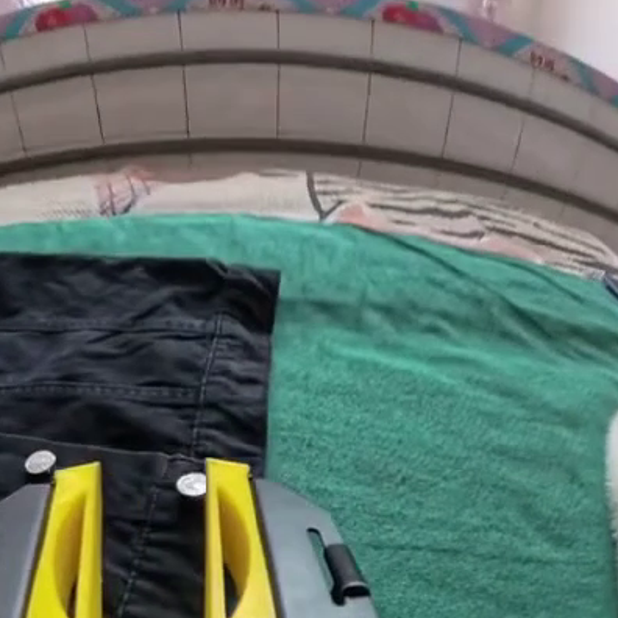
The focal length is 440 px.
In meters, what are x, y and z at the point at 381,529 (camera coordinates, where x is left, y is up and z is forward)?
(-0.043, -0.109, 0.213)

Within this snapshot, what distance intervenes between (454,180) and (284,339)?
102.8 cm

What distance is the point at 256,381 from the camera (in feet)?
0.874

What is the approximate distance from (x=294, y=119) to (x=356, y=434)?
0.982m

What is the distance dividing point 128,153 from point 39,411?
97.5 cm

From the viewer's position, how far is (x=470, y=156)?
3.853 feet

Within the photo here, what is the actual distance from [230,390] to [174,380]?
0.122ft

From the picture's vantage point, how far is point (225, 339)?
0.980ft

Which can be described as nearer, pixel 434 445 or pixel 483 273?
pixel 434 445

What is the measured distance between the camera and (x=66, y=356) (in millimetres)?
267

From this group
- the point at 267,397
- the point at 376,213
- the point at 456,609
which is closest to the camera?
the point at 456,609

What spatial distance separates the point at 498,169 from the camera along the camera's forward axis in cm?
119.9

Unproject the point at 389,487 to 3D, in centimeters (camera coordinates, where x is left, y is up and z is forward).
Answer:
(-4.9, -9.4, 23.6)

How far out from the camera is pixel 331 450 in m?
0.250

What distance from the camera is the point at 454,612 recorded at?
0.603 ft

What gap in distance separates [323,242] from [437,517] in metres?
0.282

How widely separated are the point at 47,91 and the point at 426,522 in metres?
1.171

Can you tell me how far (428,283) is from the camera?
0.418 meters

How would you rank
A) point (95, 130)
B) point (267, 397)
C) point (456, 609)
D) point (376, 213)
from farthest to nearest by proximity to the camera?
point (95, 130)
point (376, 213)
point (267, 397)
point (456, 609)

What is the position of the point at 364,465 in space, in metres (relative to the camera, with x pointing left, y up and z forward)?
(-0.035, -0.086, 0.246)

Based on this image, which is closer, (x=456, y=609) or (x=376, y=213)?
(x=456, y=609)

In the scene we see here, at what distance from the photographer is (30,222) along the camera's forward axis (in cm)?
46.1

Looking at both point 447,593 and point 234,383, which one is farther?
point 234,383
